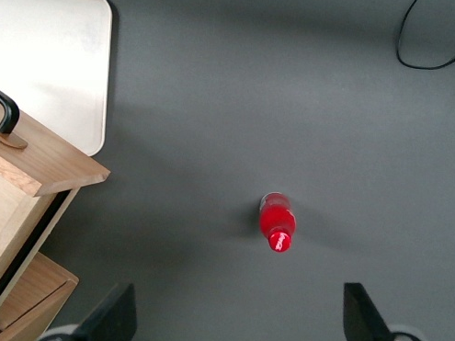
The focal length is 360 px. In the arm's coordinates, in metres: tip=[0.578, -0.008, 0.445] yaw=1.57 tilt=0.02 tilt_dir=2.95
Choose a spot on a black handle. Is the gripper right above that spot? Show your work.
Black handle: pixel (9, 119)
Going straight down, the gripper lands at: (253, 171)
Error right in the picture: about -0.230 m
Error up in the picture: about 0.084 m
Picture right, in the arm's axes = (cos(yaw), sin(yaw)) = (cos(1.57), sin(1.57)) = (0.001, 1.000)
Picture up, in the arm's axes = (-sin(yaw), cos(yaw)) = (-1.000, 0.001)
Move = error right * picture right + error up * picture up = -0.230 * (0.001, 1.000) + 0.084 * (-1.000, 0.001) = (-0.084, -0.230) m
Goal = tip + move = (0.578, -0.008) + (-0.084, -0.230) = (0.494, -0.238) m
Distance to move = sqrt((-0.084)^2 + (-0.230)^2) = 0.245 m
Lined up (within 0.02 m)? 0.245 >= 0.02, so no
